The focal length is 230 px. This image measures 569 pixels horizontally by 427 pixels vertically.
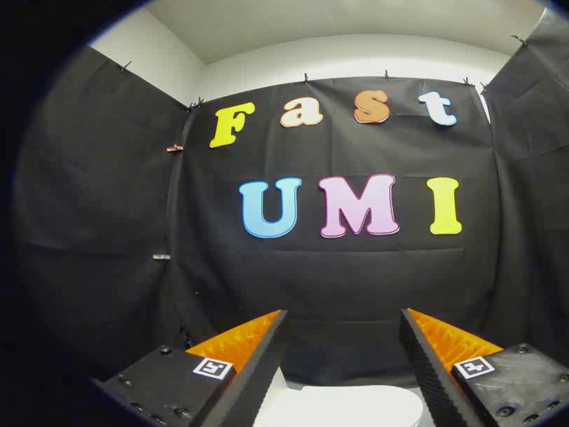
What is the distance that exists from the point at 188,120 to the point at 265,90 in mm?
667

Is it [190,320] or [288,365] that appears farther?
[190,320]

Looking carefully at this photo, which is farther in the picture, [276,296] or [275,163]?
[275,163]

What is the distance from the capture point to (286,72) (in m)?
1.51

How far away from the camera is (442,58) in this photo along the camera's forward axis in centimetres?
111.5

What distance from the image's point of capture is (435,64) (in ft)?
3.70

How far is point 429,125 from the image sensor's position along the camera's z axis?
1.02m

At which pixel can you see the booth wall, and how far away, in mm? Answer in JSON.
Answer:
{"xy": [342, 282], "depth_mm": 946}

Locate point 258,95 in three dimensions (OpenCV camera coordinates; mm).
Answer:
(-246, -964, 1470)

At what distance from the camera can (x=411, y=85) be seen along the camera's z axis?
1139 millimetres

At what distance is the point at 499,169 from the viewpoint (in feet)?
2.59

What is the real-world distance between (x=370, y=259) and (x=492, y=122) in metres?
1.22

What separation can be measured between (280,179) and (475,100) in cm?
139.2

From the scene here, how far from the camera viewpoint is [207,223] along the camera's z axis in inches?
48.74

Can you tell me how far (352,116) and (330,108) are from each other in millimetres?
159

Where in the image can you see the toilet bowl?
(342,415)

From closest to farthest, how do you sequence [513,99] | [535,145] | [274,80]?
[535,145], [513,99], [274,80]

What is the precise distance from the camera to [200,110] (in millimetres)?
1626

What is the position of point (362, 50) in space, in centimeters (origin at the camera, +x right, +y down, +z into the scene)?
(50.1, -156.3, 136.5)
